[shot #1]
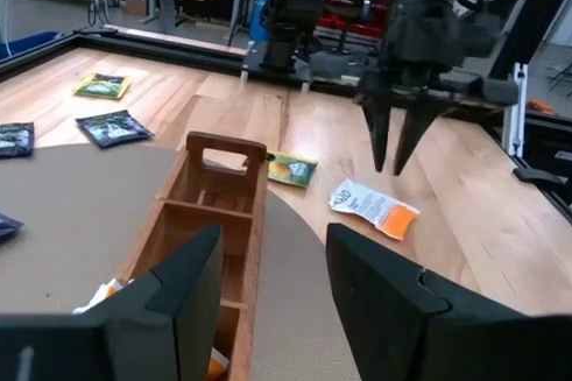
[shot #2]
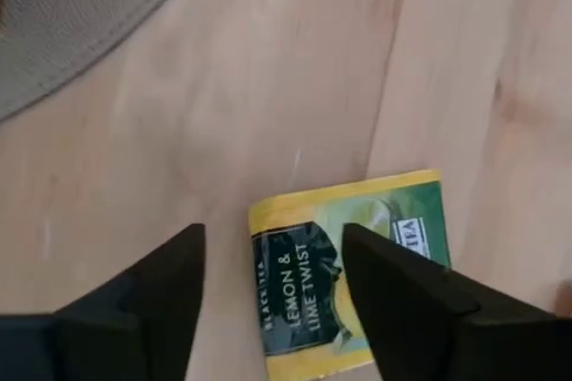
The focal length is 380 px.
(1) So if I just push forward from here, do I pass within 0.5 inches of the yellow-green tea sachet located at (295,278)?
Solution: no
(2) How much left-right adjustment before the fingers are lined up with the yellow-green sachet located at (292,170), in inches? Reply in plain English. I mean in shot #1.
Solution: Should be 1.7 inches to the right.
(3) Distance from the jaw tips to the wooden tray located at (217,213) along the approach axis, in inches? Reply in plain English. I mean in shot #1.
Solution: It's 5.7 inches.
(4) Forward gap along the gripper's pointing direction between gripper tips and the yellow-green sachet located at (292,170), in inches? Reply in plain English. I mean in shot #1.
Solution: 11.7 inches more.
